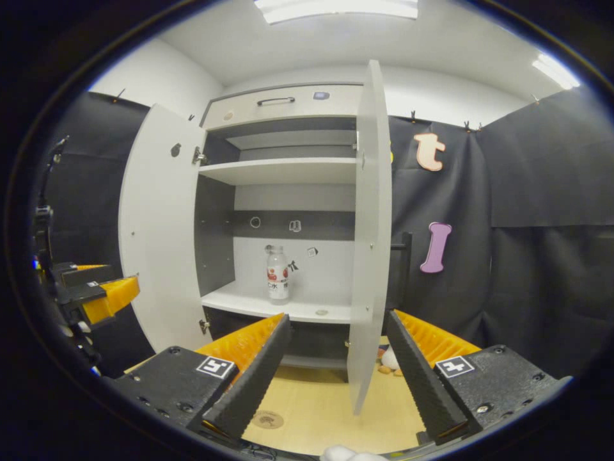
The surface at (x=502, y=287) is how far from the surface at (x=240, y=171)? Give it in inches. Answer in JSON. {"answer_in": 51.1}
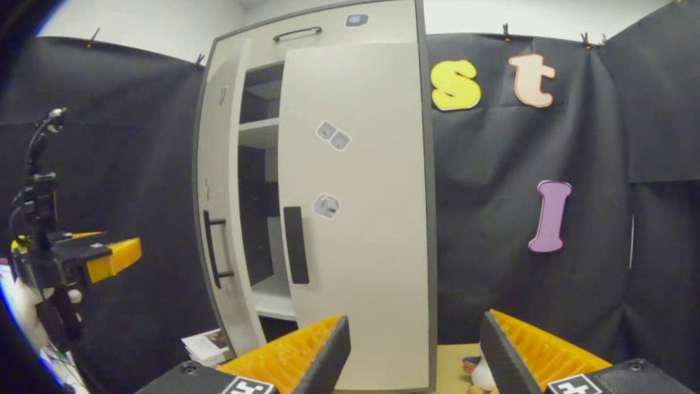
The surface at (x=383, y=336) is how far from the surface at (x=583, y=322)? Give it in inches. Answer in JSON. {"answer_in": 35.7}
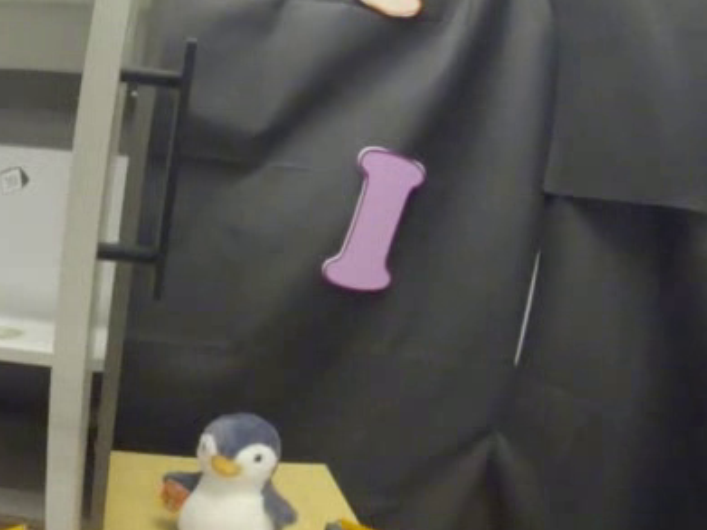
The surface at (x=525, y=353) is how far from the surface at (x=129, y=340)? Give it in inches. Answer in JSON. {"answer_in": 31.0}
